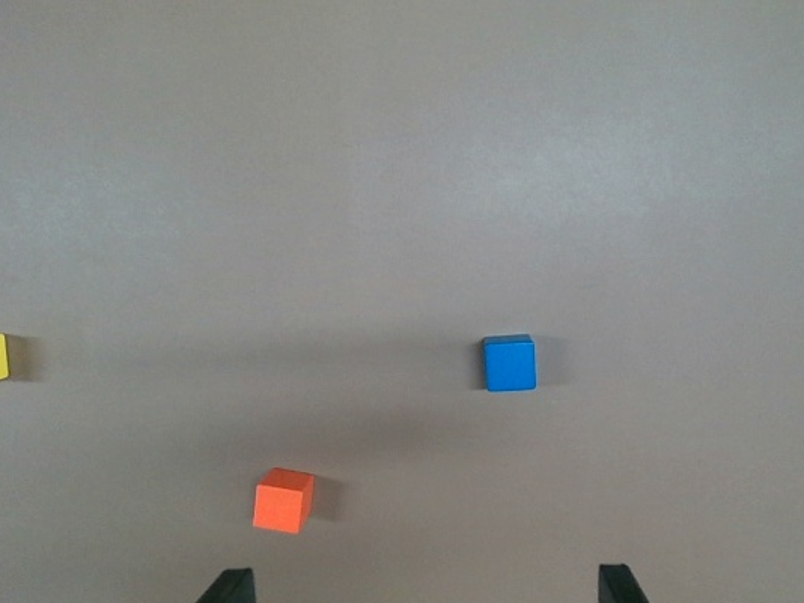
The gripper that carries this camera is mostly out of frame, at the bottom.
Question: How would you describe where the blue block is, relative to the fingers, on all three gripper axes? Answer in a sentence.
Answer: Relative to the jaws and in their own frame, the blue block is 5.9 cm to the right, 2.0 cm up and 41.9 cm forward.

